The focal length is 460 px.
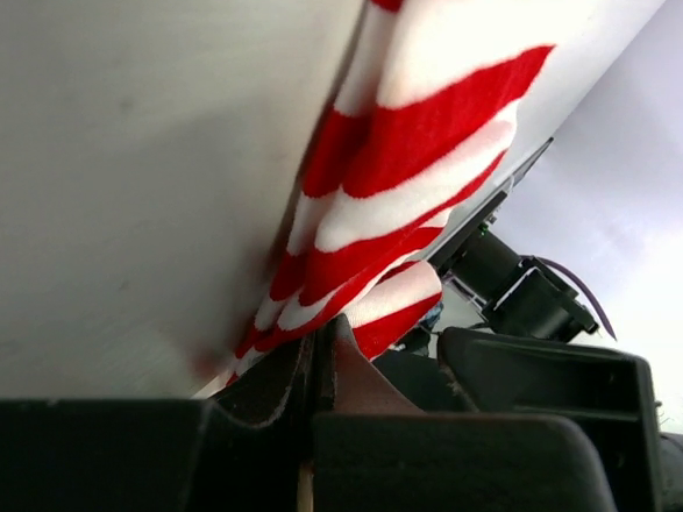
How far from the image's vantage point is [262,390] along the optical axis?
8.2 cm

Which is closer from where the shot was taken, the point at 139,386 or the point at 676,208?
the point at 139,386

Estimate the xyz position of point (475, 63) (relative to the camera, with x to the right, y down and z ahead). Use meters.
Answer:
(0.023, -0.032, 0.077)

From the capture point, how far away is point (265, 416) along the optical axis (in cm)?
6.7

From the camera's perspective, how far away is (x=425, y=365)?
0.211m

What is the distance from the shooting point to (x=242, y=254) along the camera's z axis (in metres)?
0.082

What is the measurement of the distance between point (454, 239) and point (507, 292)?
84 millimetres

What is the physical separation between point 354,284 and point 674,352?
2.601ft

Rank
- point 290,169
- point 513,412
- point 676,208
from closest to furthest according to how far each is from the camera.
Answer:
point 290,169
point 513,412
point 676,208

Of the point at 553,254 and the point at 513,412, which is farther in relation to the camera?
the point at 553,254

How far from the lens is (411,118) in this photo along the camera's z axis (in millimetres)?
75

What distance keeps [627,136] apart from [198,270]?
69.7 centimetres

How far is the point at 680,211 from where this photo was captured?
614mm

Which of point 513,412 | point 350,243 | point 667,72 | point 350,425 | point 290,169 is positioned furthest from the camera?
point 667,72

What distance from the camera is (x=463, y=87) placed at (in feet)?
0.262

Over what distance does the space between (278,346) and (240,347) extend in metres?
0.020

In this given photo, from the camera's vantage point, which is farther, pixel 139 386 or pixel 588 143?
pixel 588 143

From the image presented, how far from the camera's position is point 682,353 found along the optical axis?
2.280ft

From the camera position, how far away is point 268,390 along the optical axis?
82 millimetres

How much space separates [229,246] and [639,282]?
0.775 metres

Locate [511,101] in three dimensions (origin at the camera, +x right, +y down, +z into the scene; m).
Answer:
(0.036, -0.033, 0.097)

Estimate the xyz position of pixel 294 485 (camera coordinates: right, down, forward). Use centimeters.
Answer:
(-0.7, 3.5, 6.8)

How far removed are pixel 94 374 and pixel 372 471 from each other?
5.5 centimetres
